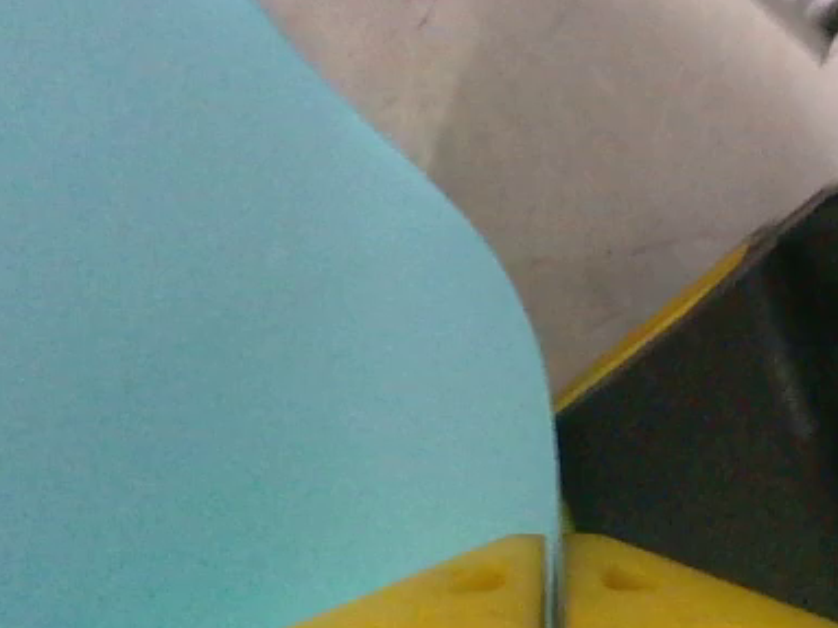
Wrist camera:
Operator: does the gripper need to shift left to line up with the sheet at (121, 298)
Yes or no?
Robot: Yes
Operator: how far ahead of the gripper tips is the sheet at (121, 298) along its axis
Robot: 1.5 in
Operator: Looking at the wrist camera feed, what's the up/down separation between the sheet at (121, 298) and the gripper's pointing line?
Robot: 0.6 in up
